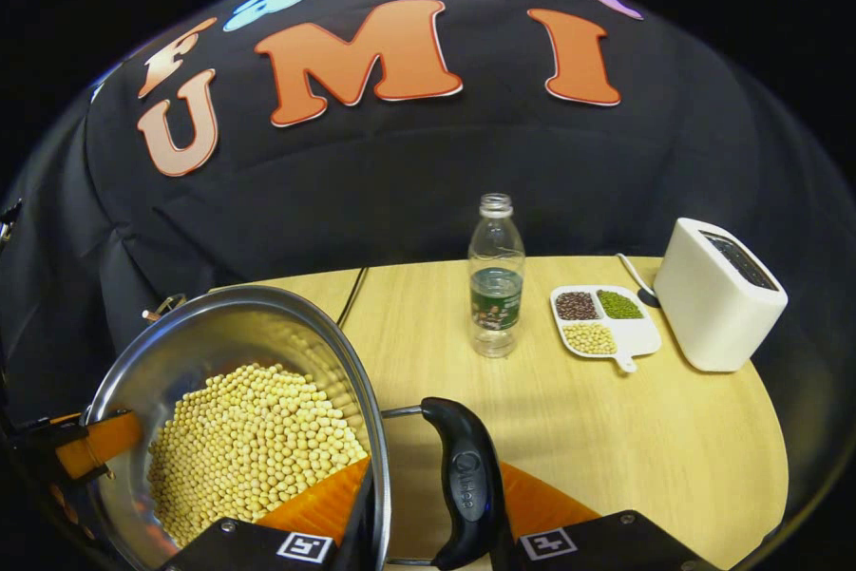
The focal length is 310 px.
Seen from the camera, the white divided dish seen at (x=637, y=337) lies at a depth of 37 centimetres.
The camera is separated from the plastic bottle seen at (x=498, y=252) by 29 centimetres.
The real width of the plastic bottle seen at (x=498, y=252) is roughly 6 centimetres.
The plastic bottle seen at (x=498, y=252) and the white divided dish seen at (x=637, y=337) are 27 centimetres apart.
